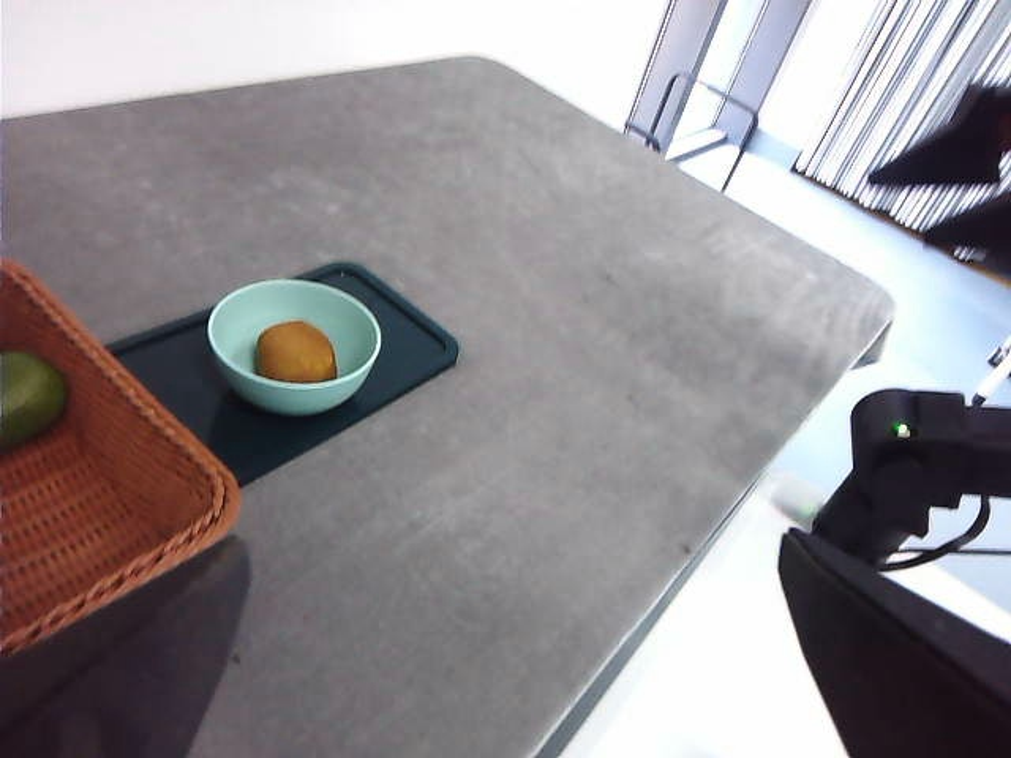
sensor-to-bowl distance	55.9 cm
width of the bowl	11.8 cm
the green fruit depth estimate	43.4 cm
